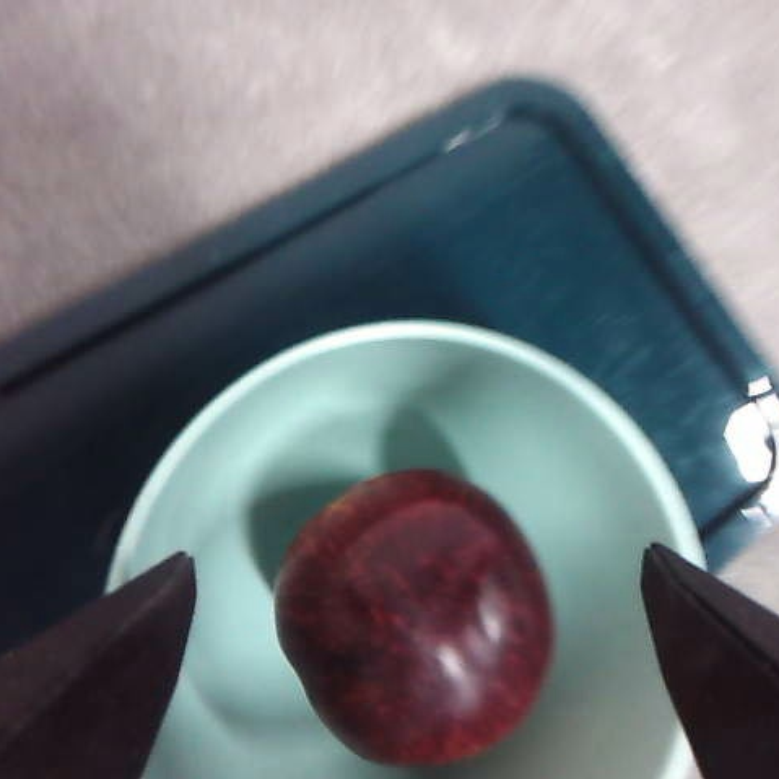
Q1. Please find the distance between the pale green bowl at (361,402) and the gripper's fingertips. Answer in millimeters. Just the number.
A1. 80

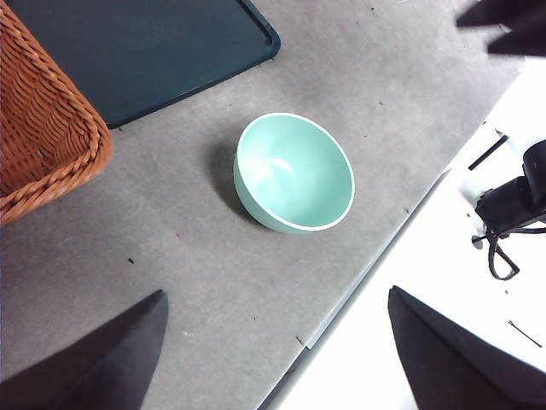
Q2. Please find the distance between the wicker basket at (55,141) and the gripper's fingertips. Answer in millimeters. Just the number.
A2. 247

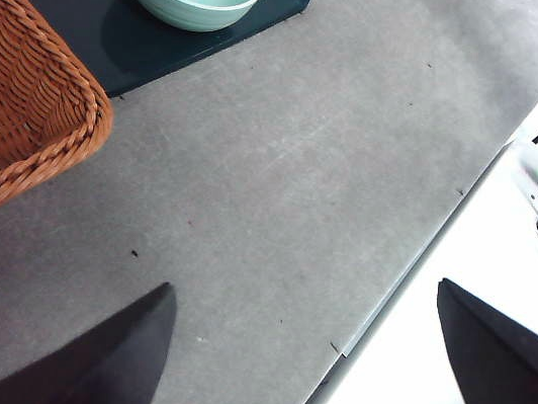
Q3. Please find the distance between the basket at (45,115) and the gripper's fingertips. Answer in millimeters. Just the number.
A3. 248

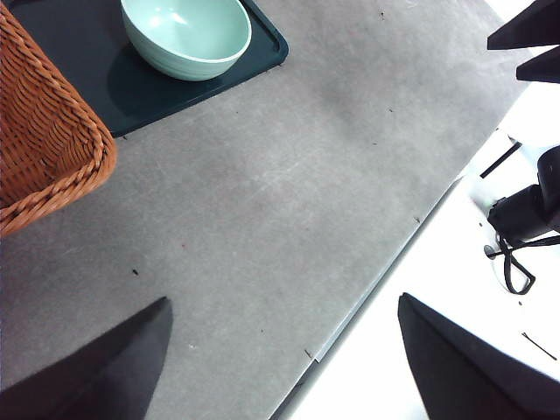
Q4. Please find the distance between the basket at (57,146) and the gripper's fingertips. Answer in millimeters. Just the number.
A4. 248

